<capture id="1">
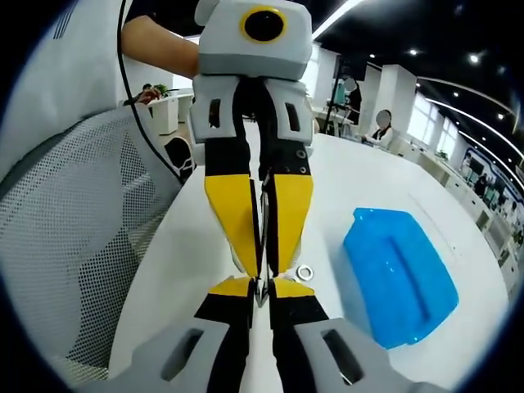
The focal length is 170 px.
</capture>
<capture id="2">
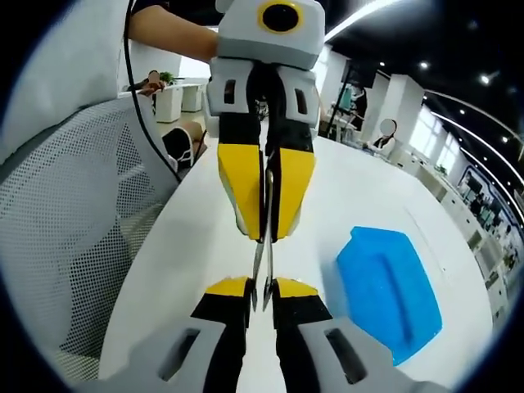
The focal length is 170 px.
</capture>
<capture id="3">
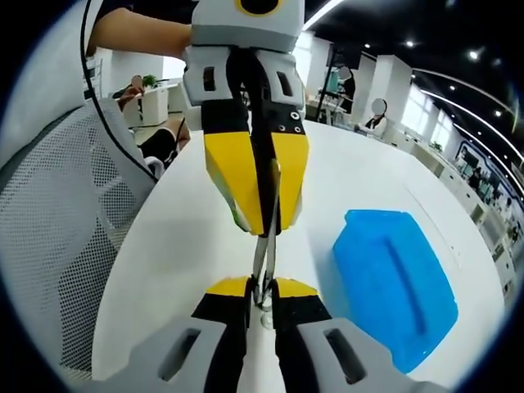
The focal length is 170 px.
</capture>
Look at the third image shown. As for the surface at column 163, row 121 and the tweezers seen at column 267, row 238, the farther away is the surface at column 163, row 121.
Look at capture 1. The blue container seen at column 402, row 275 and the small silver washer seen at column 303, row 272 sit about 150 millimeters from each other.
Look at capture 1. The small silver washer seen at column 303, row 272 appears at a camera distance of 171 millimeters.
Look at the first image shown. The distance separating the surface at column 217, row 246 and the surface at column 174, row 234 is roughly 56 millimeters.
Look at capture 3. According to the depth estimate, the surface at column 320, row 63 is 2935 millimeters from the camera.
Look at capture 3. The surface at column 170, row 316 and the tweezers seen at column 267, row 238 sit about 111 millimeters from each other.
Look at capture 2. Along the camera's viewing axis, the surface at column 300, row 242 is 221 millimeters out.
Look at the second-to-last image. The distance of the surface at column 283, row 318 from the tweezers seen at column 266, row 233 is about 44 millimeters.
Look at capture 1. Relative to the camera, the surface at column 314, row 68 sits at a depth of 3090 millimeters.
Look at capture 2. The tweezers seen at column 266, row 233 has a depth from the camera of 89 millimeters.
